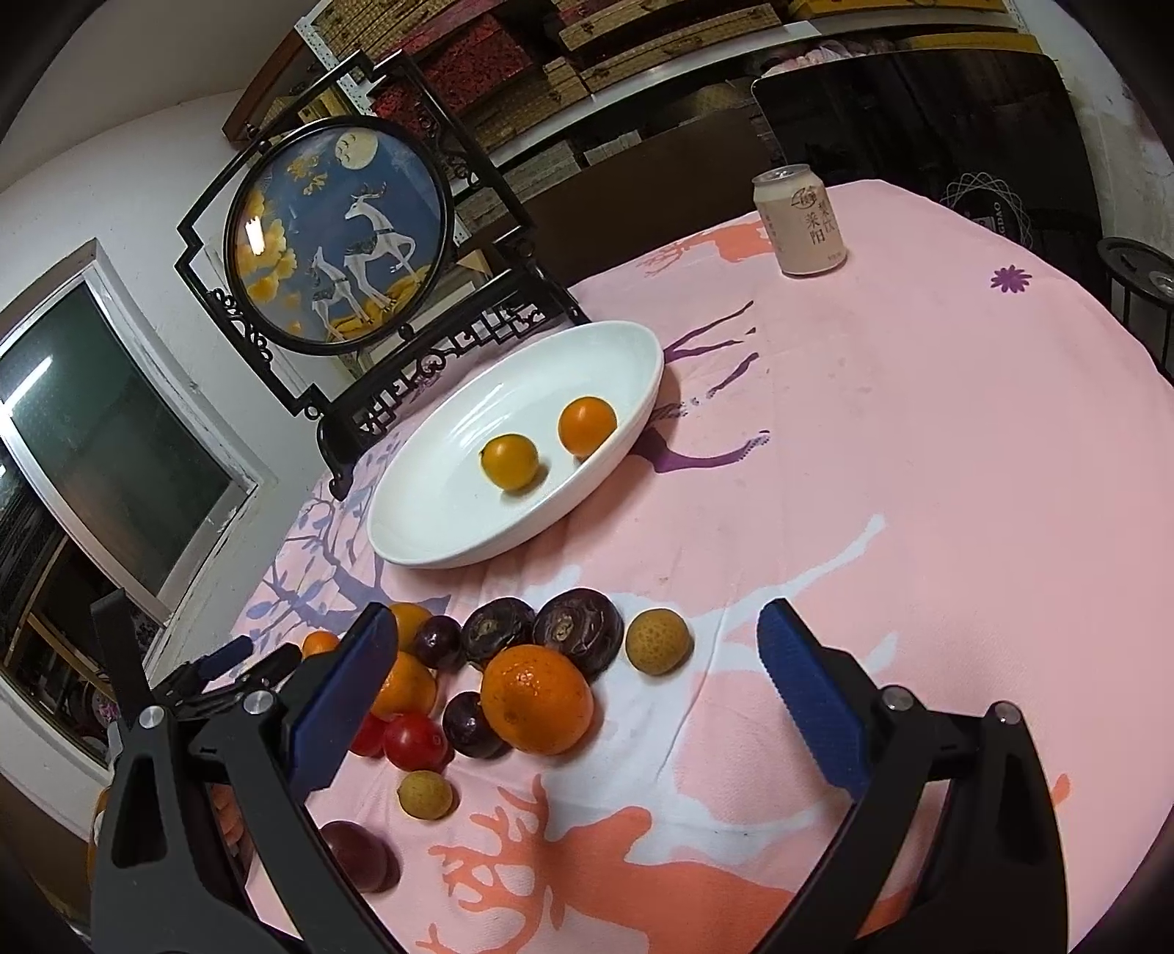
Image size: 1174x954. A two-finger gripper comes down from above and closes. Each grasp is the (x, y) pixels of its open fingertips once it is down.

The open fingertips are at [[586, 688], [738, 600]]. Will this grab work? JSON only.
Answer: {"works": false, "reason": "blocked"}

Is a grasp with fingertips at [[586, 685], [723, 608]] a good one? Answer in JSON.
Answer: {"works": false, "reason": "blocked"}

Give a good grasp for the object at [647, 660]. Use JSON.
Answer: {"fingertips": [[642, 589], [674, 719]]}

